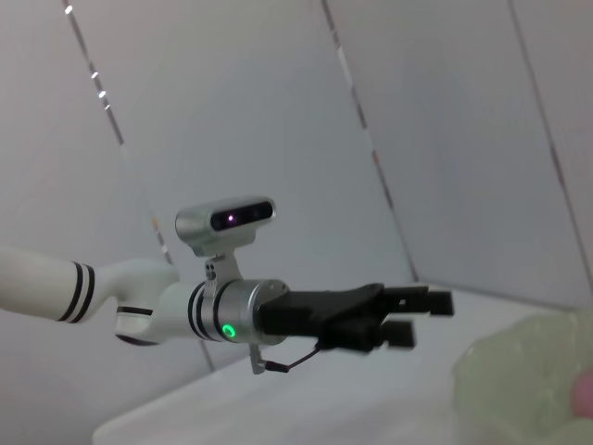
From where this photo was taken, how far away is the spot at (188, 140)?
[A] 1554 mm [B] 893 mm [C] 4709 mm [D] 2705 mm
[B]
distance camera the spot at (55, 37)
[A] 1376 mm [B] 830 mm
[B]
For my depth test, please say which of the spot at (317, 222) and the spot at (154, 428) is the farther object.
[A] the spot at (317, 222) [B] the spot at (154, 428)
[A]
